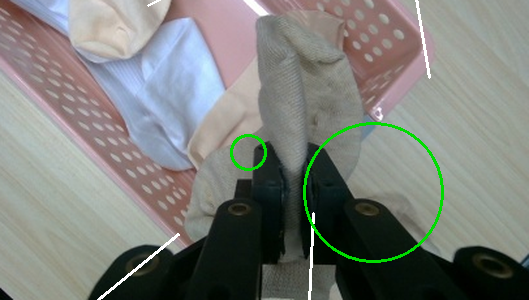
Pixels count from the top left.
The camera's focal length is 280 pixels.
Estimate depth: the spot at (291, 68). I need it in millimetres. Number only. 96
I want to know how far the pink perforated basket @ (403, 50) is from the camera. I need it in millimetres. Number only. 203
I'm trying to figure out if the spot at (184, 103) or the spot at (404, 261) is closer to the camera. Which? spot at (404, 261)
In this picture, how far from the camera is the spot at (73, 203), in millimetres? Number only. 258
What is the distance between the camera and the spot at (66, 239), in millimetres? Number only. 258
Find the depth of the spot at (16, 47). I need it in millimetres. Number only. 199
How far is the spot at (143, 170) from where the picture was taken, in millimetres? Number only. 211
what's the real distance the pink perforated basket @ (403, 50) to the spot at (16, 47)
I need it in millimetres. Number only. 277
